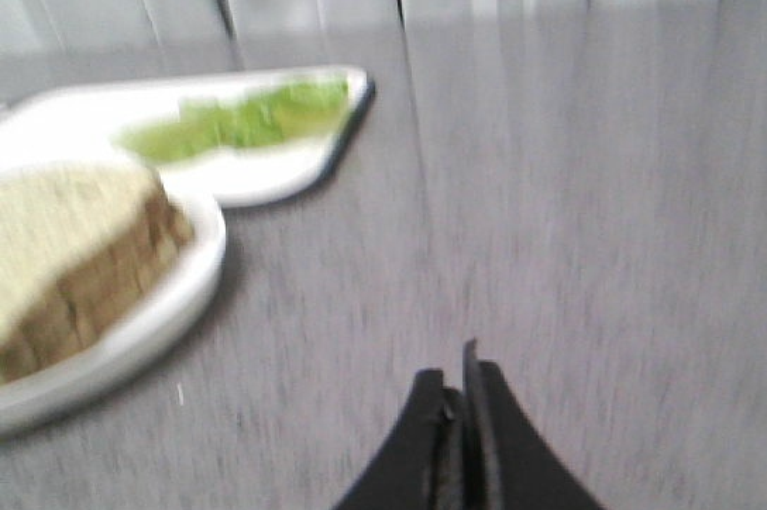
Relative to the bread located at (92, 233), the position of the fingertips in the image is lower.
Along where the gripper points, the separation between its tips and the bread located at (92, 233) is 18.8 centimeters.
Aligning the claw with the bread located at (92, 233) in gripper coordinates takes 16.0 centimeters to the left and 3.8 centimeters down.
